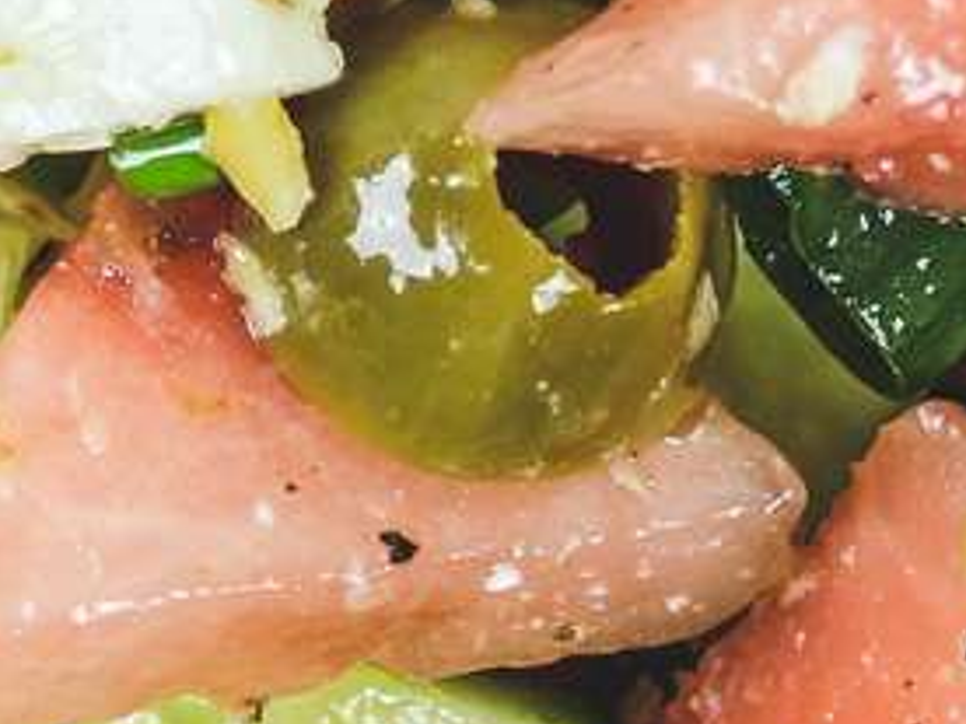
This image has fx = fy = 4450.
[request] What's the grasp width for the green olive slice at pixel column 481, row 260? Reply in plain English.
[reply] Probably around 1.8 centimetres.
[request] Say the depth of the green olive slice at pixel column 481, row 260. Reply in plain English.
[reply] Somewhere near 20.0 centimetres.
